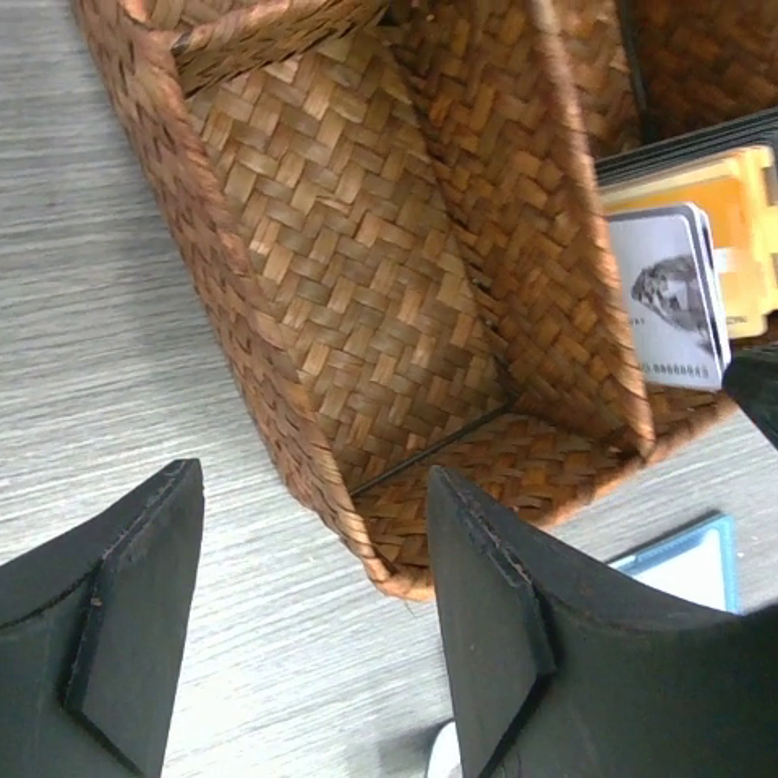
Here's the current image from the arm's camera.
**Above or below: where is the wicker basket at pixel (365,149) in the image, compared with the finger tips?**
above

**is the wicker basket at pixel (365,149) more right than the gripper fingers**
yes

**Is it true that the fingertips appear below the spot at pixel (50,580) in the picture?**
no

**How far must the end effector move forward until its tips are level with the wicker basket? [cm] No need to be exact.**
14 cm

